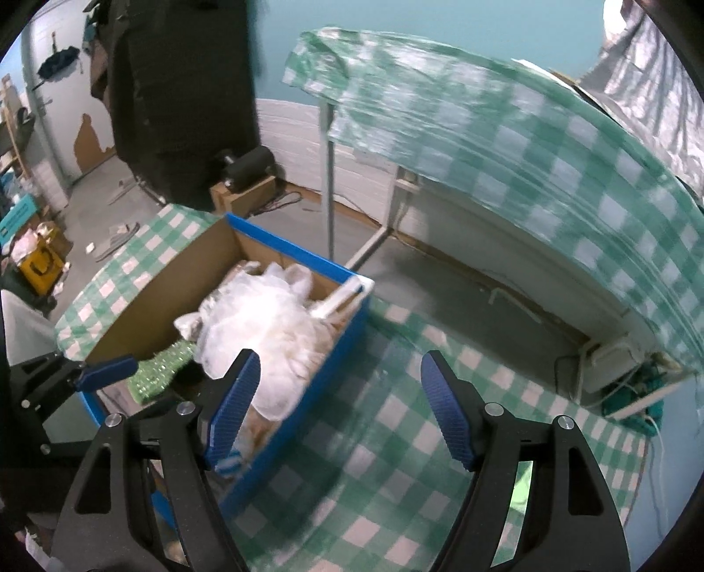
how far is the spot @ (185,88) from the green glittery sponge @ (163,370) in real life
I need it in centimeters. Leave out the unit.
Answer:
90.2
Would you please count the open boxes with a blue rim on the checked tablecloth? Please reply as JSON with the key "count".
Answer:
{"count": 1}
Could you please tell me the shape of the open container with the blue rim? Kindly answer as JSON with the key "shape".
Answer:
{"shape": "rectangular"}
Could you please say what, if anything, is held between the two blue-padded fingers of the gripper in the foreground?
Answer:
Nothing; the gripper is open and empty.
